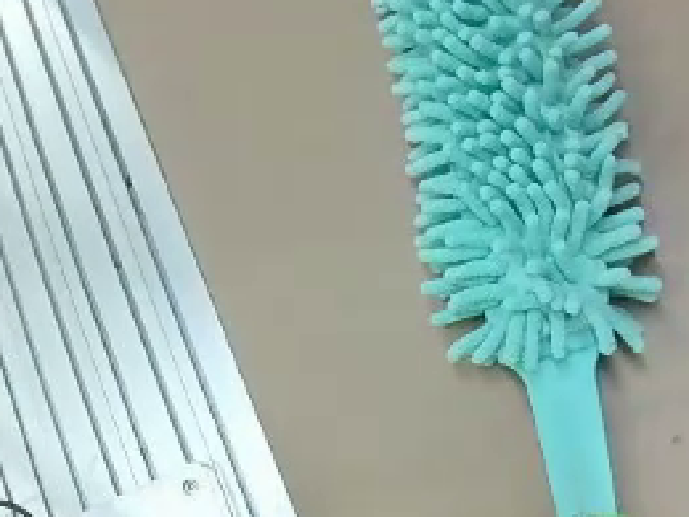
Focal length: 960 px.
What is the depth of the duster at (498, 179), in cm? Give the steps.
Real size ≈ 10.3 cm
Edges: (416, 197), (624, 153)
Size in the image = √((624 - 416)² + (197 - 153)²) = 213 px
Distance = focal length × real size / size in the image = 960 × 10.3 / 213 = 46.4 cm
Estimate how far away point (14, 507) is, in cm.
70.1
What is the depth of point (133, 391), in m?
0.682
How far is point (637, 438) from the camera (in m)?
0.418
